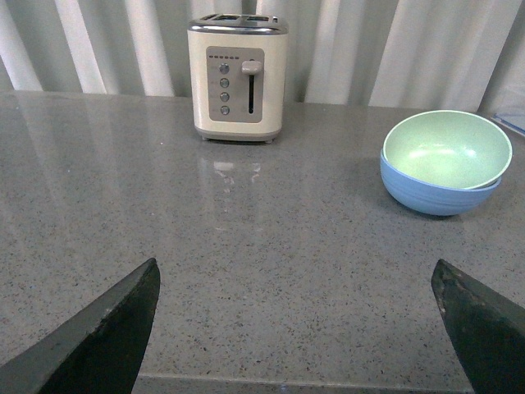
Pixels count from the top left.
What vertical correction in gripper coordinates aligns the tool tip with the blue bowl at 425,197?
down by 10.2 centimetres

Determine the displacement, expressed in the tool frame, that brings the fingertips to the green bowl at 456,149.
right by 24.2 centimetres, down by 8.2 centimetres, forward by 31.8 centimetres

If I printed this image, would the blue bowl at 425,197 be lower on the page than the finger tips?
no

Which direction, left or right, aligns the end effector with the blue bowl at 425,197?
right

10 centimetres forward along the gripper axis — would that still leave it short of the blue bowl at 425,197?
yes

